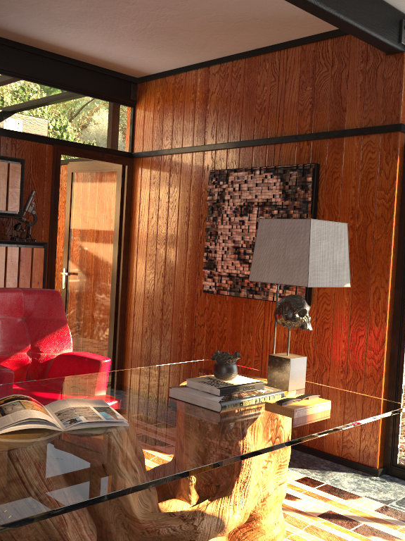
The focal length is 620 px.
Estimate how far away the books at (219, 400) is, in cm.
246.9
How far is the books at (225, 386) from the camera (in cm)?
248.3
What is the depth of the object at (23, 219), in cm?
425.9
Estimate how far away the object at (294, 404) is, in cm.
235.8
